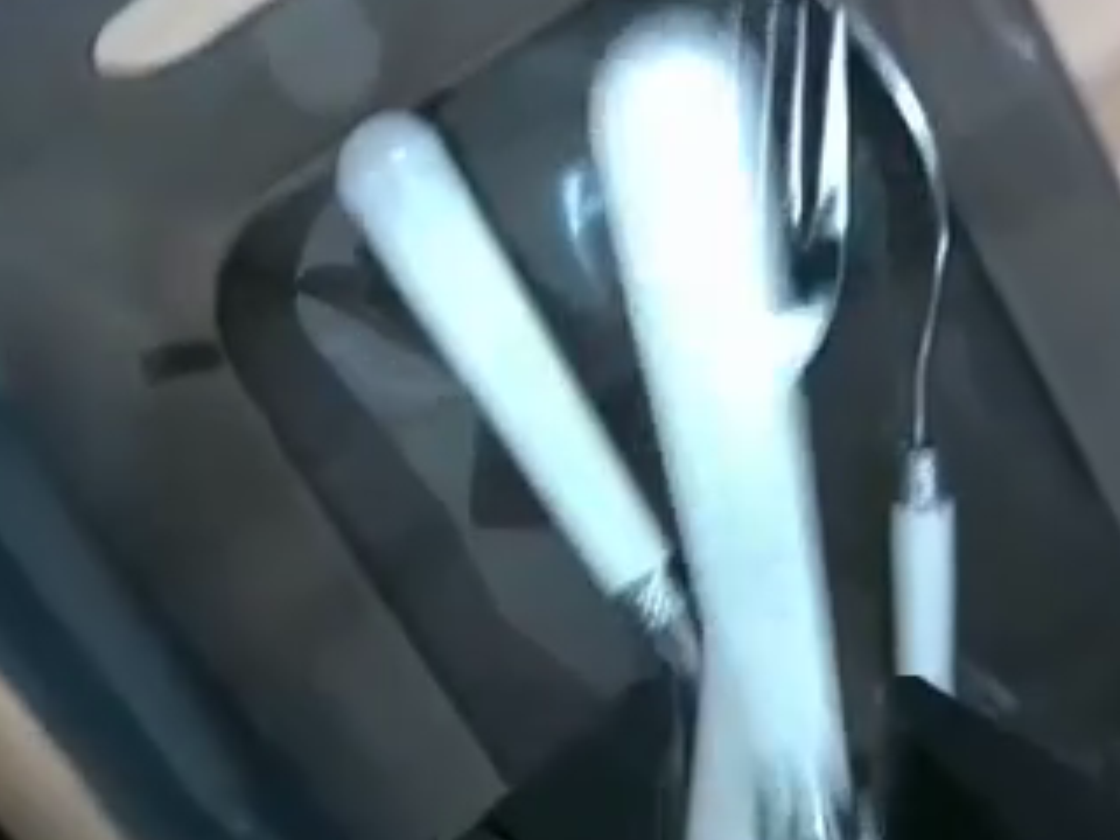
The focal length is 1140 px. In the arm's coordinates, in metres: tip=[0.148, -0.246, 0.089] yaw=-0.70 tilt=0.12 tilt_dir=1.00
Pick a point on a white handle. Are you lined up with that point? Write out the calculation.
White handle: at (400, 183)
Where the gripper would land: (745, 547)
Offset right in the picture ≈ -0.055 m
Offset up in the picture ≈ 0.057 m
Picture right, in the arm's axes = (cos(yaw), sin(yaw)) = (cos(-0.70), sin(-0.70)) = (0.765, -0.644)
Picture up, in the arm's axes = (-sin(yaw), cos(yaw)) = (0.644, 0.765)
Move = offset right × picture right + offset up × picture up = -0.055 × (0.765, -0.644) + 0.057 × (0.644, 0.765) = (-0.005, 0.079) m
New position = tip + move = (0.148, -0.246) + (-0.005, 0.079) = (0.143, -0.167) m
Length of the move = √((-0.005)² + 0.079²) = 0.079 m
Lined up (within 0.02 m)? 0.079 ≥ 0.02, so no
